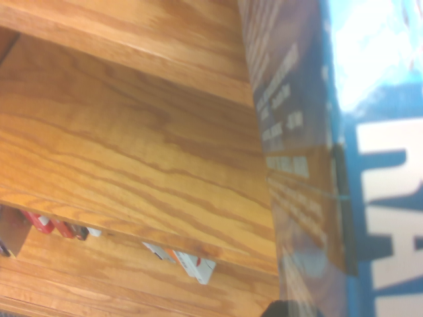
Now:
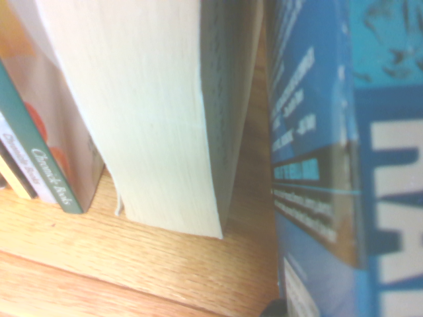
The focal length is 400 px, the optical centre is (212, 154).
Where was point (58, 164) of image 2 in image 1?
out of view
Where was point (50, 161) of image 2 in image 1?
out of view
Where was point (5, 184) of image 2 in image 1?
out of view
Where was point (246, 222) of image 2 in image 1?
out of view
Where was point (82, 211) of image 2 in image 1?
out of view
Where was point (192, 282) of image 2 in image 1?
[125, 12]
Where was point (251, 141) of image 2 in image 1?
out of view
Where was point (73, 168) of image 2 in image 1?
out of view
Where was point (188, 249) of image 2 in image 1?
out of view
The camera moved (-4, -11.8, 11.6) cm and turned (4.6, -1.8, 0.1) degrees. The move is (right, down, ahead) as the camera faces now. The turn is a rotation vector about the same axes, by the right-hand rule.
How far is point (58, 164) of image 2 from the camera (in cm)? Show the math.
Same point in image 1: out of view, so can't triangulate
Estimated depth ≈ 13.2 cm
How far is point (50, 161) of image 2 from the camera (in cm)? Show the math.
Same point in image 1: out of view, so can't triangulate
Estimated depth ≈ 13.0 cm
